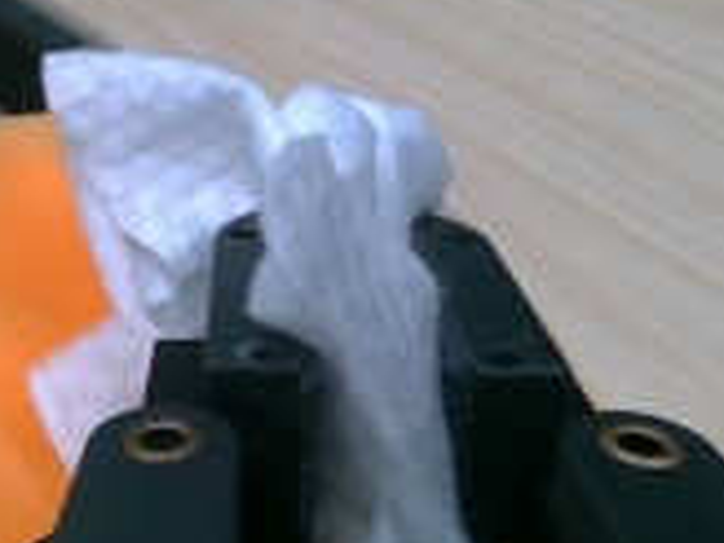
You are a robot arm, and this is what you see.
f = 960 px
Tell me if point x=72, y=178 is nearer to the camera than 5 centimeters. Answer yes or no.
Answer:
no
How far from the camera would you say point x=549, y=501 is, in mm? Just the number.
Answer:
77
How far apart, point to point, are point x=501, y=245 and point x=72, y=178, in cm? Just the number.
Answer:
16.6
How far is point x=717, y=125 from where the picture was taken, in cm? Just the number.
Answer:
31.2
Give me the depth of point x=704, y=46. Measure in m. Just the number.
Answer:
0.345
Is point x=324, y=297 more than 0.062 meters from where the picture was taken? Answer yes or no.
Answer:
yes
